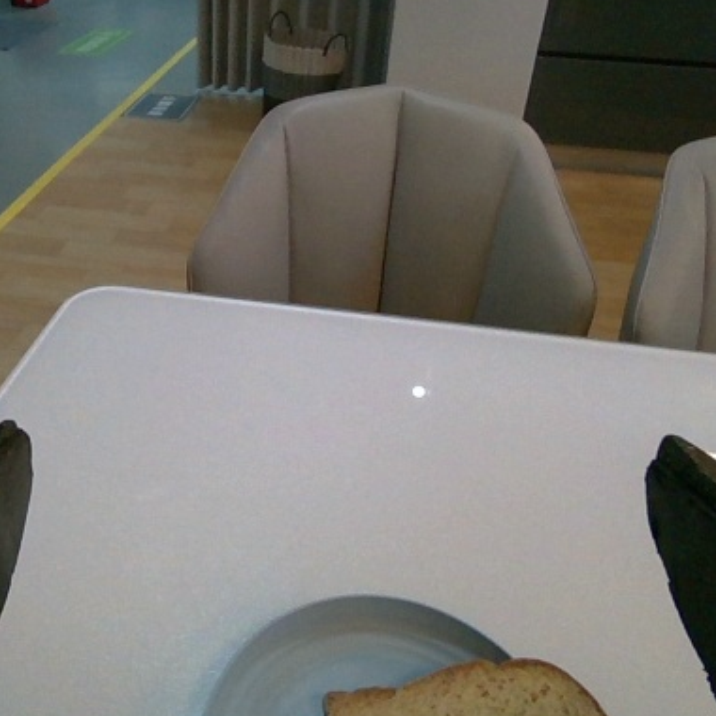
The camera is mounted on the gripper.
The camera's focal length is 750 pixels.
Operator: how far forward along the approach axis is the plate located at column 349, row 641 relative to the finger tips
Use millimeters. Reply in plain English.
Robot: It's 206 millimeters.
Operator: which direction should the robot hand go, and how much, to face the plate straight on
Use millimeters. Reply in plain English.
Robot: It needs 42 millimeters right and 334 millimeters down.
Operator: Give me the fingertip distance to the bread. Use millimeters. Reply in plain English.
Robot: The bread is 361 millimeters away.
